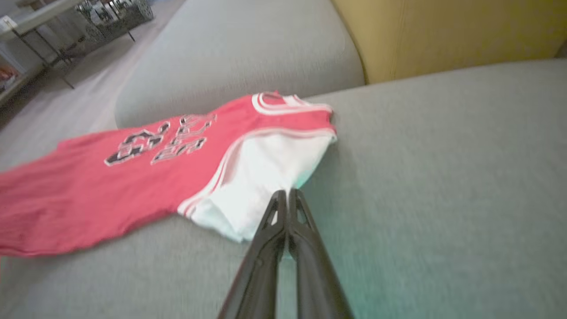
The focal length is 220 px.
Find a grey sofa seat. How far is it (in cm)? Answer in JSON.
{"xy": [235, 49], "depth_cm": 47.0}
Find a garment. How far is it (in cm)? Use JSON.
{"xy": [118, 177], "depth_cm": 23.4}
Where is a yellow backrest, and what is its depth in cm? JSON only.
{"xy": [418, 36], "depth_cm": 30.8}
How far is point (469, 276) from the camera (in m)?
0.14
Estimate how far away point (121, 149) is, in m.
0.27
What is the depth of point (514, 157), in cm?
18.0
